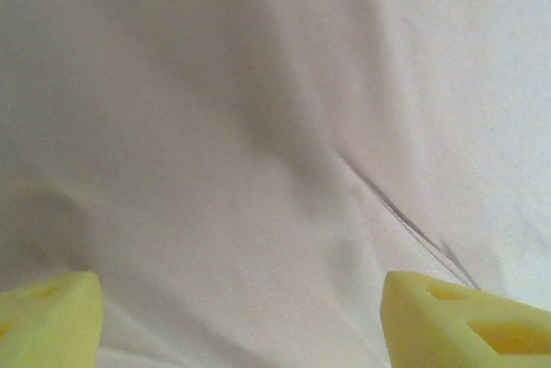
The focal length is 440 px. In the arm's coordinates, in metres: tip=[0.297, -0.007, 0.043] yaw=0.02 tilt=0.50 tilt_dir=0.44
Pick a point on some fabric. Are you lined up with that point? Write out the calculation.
Fabric: at (241, 90)
Going straight down, the gripper lands at: (193, 237)
Error right in the picture ≈ 0.014 m
Error up in the picture ≈ 0.040 m
Picture right, in the arm's axes = (cos(yaw), sin(yaw)) = (cos(0.02), sin(0.02)) = (1.000, 0.020)
Picture up, in the arm's axes = (-sin(yaw), cos(yaw)) = (-0.020, 1.000)
Move = error right × picture right + error up × picture up = 0.014 × (1.000, 0.020) + 0.040 × (-0.020, 1.000) = (0.013, 0.040) m
New position = tip + move = (0.297, -0.007) + (0.013, 0.040) = (0.310, 0.033) m
Distance to move = √(0.013² + 0.040²) = 0.042 m
Lined up (within 0.02 m)? 0.042 ≥ 0.02, so no
